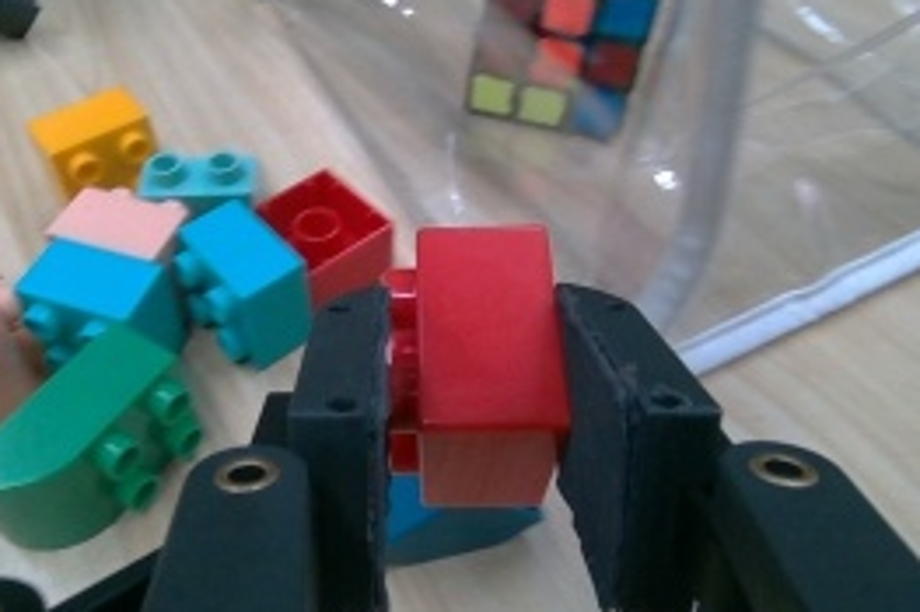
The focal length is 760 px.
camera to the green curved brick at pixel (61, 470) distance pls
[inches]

That's 6.1 in.

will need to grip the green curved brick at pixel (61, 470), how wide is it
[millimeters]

Approximately 47 mm.

